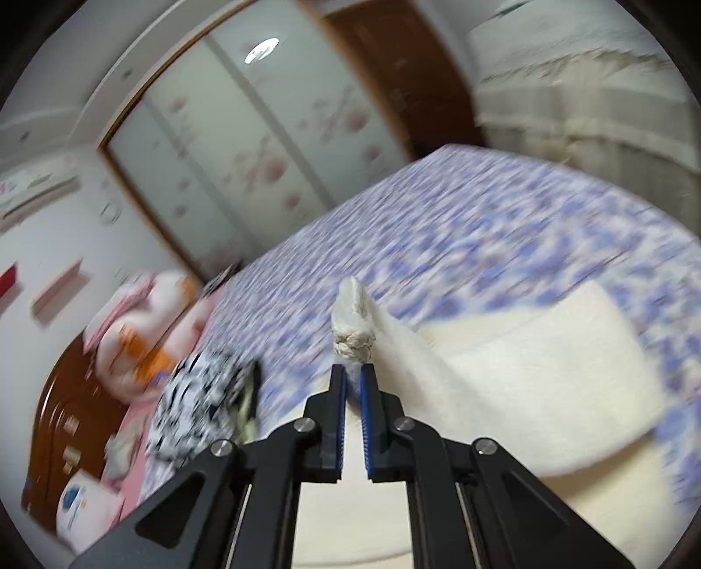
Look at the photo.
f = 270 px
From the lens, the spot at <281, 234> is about 208 centimeters away.
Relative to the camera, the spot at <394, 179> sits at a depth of 119 centimeters.
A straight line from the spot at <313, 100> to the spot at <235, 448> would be 206 centimeters long.
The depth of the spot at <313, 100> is 149 centimeters.
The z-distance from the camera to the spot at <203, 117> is 144 centimeters.
